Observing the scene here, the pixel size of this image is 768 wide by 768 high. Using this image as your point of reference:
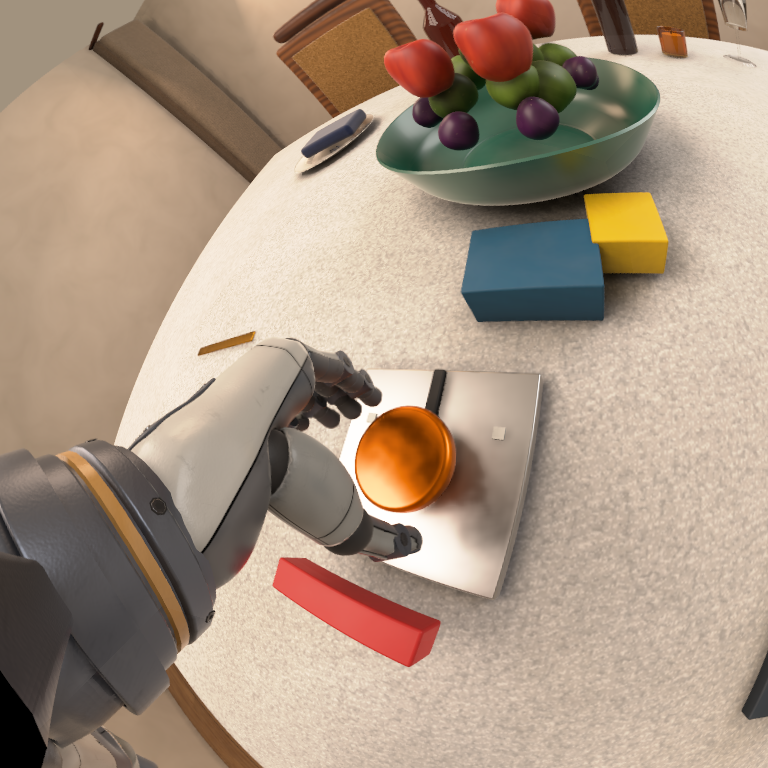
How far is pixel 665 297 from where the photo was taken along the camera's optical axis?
0.584 feet

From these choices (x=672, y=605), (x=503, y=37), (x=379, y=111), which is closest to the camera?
(x=672, y=605)

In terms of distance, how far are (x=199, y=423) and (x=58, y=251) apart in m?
2.47

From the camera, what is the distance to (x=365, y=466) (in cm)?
21.0

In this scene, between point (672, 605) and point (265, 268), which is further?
point (265, 268)

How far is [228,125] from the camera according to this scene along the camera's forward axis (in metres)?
1.93

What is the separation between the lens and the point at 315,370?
0.500 ft

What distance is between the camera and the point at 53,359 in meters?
1.30

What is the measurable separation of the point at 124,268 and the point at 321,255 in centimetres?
213.9

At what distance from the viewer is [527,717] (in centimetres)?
11.6

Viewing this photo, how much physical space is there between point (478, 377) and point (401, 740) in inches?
11.45

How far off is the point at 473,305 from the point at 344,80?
1447 mm

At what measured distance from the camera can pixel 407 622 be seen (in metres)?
0.14

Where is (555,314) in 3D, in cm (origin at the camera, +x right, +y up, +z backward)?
(12.7, 5.2, -21.7)

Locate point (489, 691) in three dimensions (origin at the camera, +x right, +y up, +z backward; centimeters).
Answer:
(6.8, -19.9, -13.8)

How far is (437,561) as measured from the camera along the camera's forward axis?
188mm

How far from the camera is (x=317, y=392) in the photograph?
8.22 inches

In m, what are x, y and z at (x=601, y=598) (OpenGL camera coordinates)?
(0.129, -0.127, -0.135)

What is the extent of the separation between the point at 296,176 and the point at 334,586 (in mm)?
933

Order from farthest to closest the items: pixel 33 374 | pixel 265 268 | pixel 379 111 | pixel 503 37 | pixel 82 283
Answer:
1. pixel 82 283
2. pixel 33 374
3. pixel 379 111
4. pixel 265 268
5. pixel 503 37

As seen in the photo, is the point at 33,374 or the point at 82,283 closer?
the point at 33,374

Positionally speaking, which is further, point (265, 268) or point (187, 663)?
point (265, 268)

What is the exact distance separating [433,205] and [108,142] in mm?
2694
